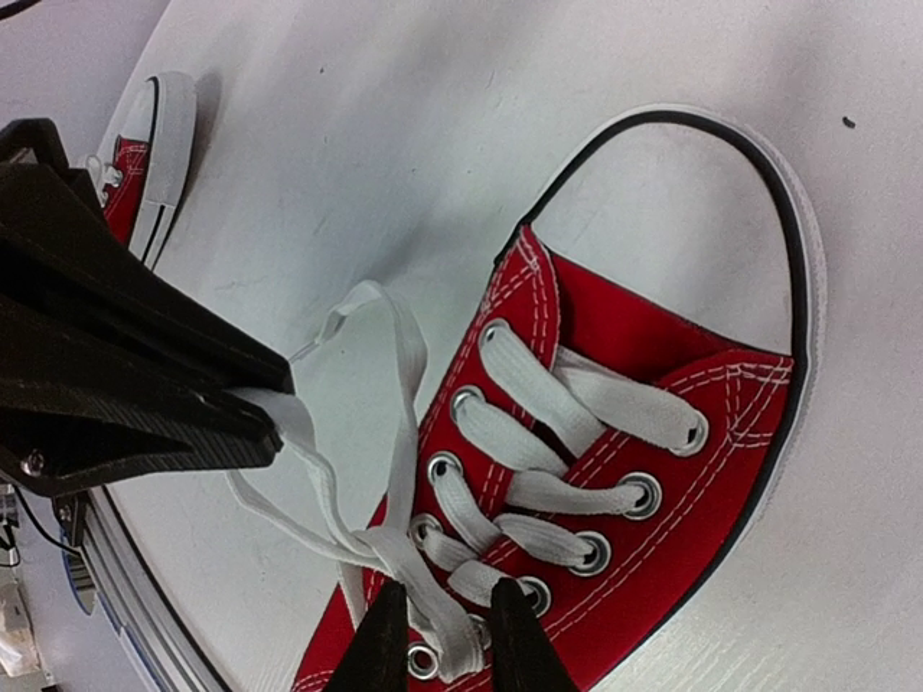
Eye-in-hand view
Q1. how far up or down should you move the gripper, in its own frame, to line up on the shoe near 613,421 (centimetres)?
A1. Up: 3.2 cm

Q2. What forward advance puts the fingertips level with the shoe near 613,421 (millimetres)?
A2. 17 mm

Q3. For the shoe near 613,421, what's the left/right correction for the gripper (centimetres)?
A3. Right: 3.0 cm

